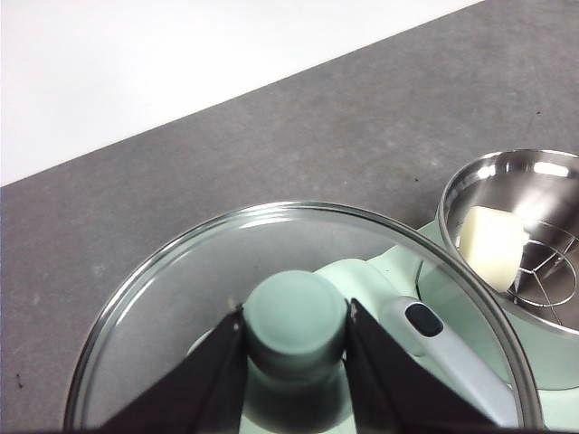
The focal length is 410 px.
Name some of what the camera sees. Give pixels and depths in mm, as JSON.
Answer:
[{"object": "smooth rounded block", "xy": [492, 247], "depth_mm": 295}]

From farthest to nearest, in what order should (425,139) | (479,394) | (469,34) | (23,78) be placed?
(469,34), (425,139), (23,78), (479,394)

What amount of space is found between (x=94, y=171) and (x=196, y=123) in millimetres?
151

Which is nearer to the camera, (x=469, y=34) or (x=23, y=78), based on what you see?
(x=23, y=78)

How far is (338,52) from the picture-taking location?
68.5 cm

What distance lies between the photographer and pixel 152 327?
0.17 meters

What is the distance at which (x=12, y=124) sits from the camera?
1.565ft

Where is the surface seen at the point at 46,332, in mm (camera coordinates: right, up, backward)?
(-237, -109, -391)

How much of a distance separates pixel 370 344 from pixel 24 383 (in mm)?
388

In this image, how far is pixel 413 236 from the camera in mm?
178

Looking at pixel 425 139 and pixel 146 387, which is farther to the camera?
pixel 425 139

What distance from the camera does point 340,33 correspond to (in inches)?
26.00

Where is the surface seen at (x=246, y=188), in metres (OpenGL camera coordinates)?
(-0.061, 0.035, -0.502)

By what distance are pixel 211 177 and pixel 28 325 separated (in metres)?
0.25

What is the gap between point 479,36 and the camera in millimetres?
701

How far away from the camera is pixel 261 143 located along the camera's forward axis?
55.5cm

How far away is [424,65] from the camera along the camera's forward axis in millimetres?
653

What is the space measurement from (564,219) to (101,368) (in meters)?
0.34
